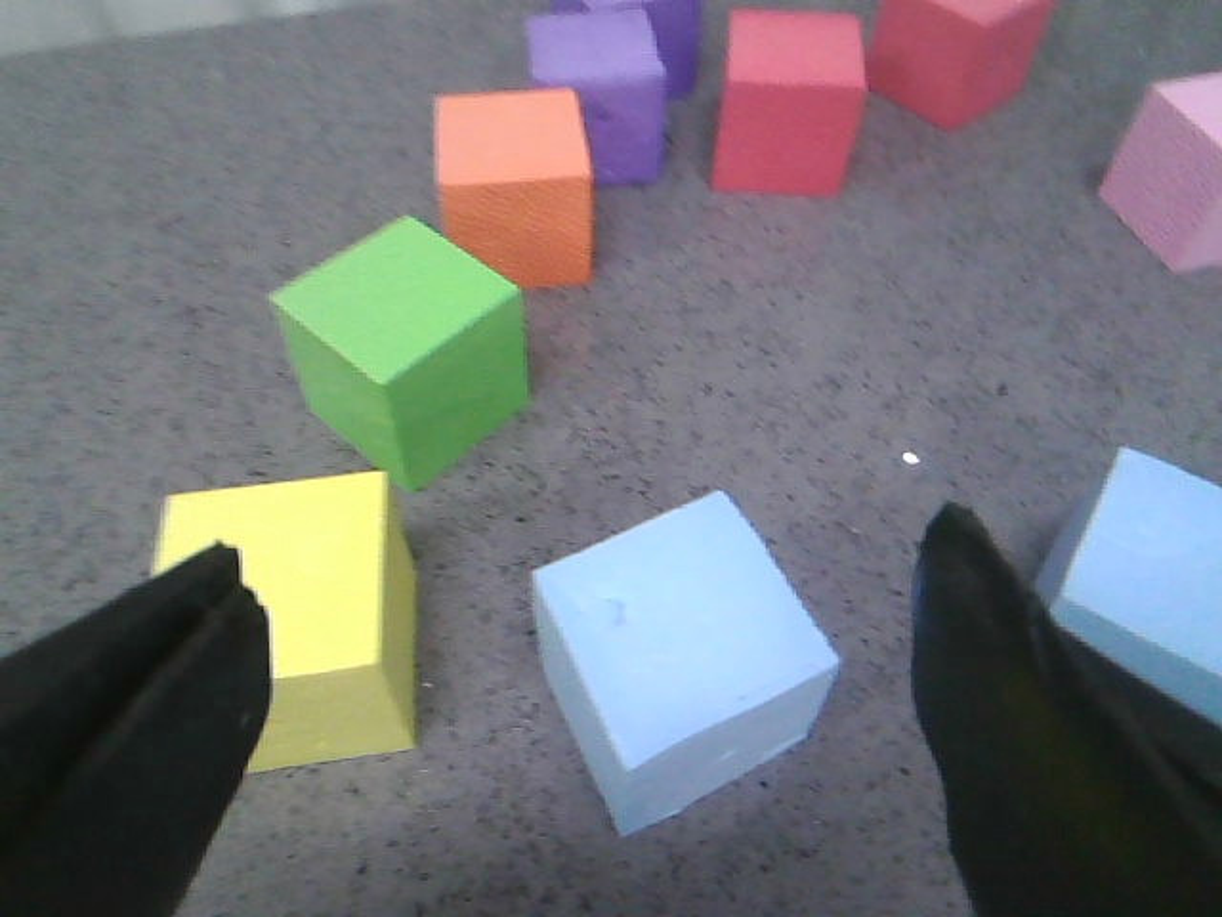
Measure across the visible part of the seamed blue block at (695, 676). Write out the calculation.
Real size ≈ 7.9 cm
Edges: (626, 531), (742, 774)
Size in the image = sqrt((742 - 626)^2 + (774 - 531)^2) = 269 px
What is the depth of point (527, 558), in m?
0.322
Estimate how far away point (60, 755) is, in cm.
6.7
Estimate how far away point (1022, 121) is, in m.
0.485
